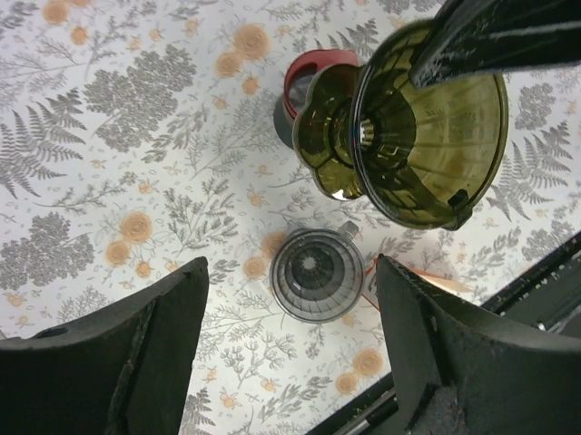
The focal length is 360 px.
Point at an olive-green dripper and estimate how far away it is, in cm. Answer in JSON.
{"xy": [418, 149], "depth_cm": 23.6}
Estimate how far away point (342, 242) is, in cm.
39.9
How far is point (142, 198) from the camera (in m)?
0.454
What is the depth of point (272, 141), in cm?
46.3
